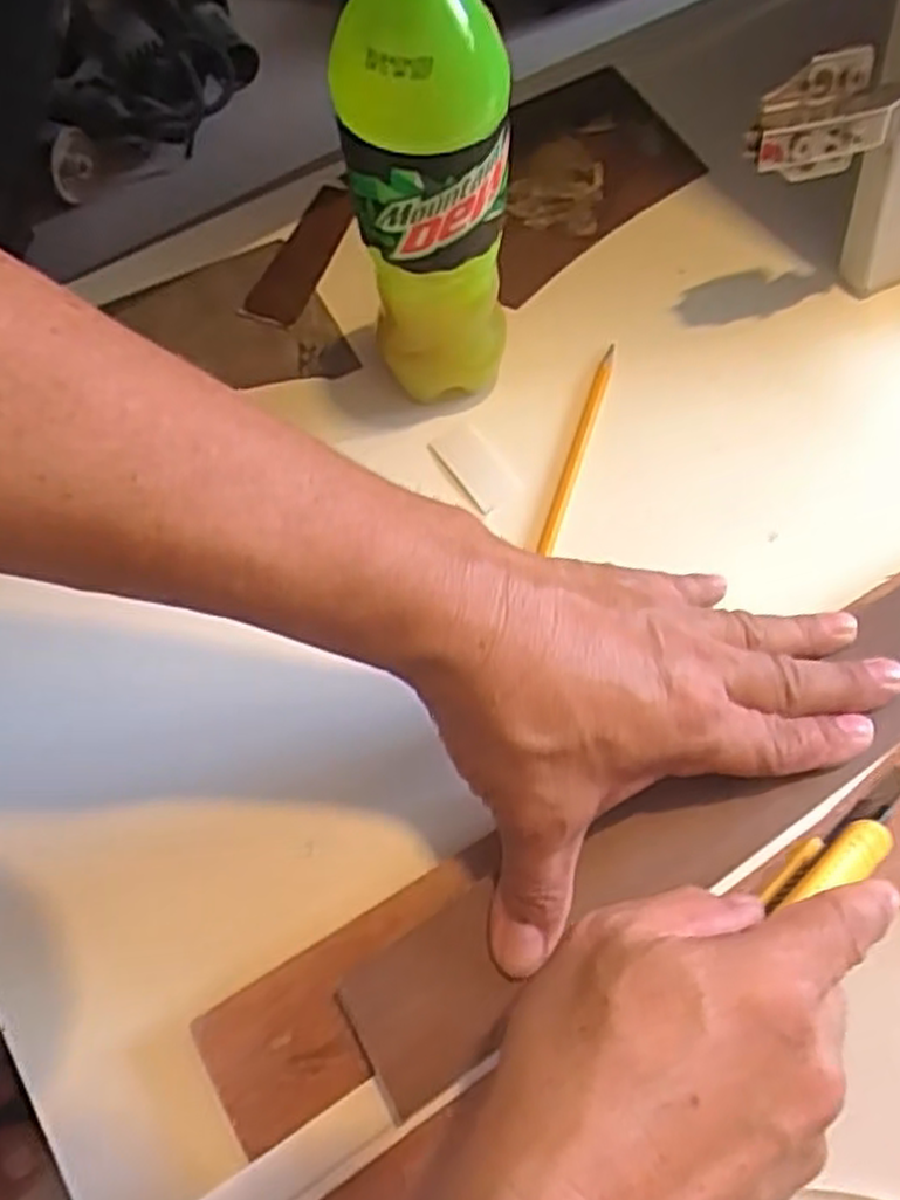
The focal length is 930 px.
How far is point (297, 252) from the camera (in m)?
0.499
